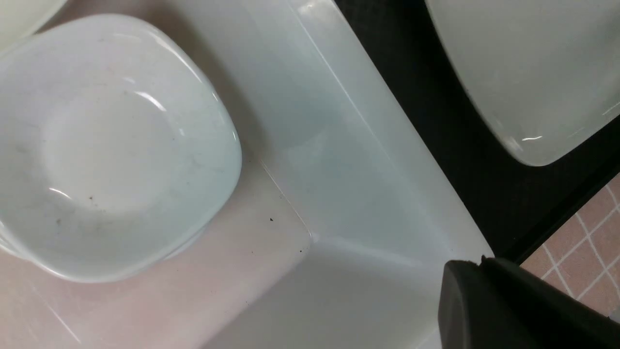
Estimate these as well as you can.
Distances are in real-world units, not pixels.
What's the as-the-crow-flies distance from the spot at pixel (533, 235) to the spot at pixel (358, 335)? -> Best guess: 9.4 in.
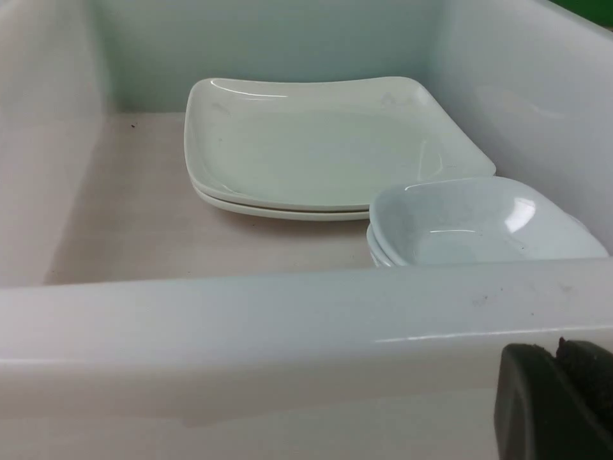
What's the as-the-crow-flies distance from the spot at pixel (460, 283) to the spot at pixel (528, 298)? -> Best guess: 0.6 in.
